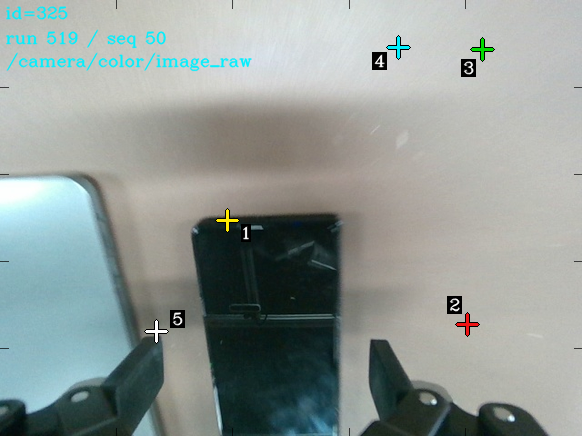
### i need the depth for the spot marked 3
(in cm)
14.5

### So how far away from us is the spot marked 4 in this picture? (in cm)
14.5

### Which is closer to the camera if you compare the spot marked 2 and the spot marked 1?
spot marked 1

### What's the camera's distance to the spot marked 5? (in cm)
19.6

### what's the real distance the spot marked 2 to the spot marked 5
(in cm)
17.3

